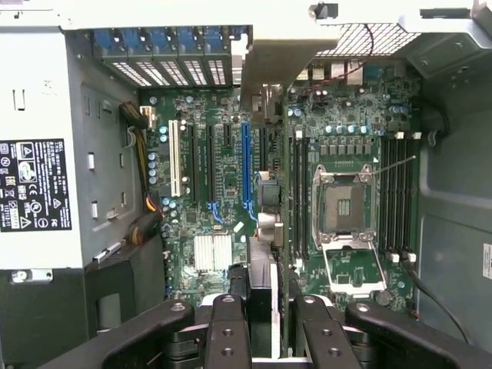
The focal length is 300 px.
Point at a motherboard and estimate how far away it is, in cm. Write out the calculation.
Position in the image: (217, 165)
Edge pixels: (151, 187), (416, 187)
Size in pixels = 416 - 151 = 265 px
True size ≈ 31.5 cm
Depth = focal length * true size / size in pixels = 300 * 31.5 / 265 = 35.7 cm
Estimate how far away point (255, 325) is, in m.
0.115
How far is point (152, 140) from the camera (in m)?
0.349
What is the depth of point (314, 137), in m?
0.353
